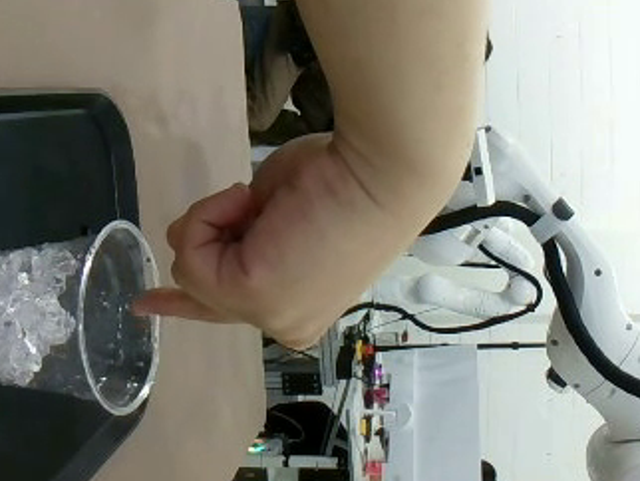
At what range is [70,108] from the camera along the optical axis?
481 millimetres

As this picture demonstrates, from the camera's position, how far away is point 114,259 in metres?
0.35

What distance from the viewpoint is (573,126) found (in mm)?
3860

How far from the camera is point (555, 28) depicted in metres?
3.77

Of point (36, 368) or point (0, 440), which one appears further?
point (0, 440)

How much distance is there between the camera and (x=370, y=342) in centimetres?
297.1

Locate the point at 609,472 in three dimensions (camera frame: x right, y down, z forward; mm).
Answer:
(351, 268, 780)

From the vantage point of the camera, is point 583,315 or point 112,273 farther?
point 583,315

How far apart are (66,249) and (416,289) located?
2.36 m

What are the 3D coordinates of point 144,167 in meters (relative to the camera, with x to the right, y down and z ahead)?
(-0.153, -0.067, 0.617)

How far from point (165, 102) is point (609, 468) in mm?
647

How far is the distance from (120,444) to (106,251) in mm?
232

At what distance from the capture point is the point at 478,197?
751 millimetres

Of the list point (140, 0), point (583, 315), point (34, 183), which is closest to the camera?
point (34, 183)

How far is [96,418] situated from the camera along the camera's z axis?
50.8 cm

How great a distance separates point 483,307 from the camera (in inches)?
103.09

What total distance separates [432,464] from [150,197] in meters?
2.17

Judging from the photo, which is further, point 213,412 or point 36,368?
point 213,412

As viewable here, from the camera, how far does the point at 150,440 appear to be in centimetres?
61.3

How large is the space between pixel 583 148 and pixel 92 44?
375.9cm

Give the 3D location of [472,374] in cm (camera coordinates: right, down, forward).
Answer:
(60.1, 51.8, 273.6)

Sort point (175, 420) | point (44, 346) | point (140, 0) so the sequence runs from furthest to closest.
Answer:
point (175, 420)
point (140, 0)
point (44, 346)

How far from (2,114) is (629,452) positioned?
733 mm
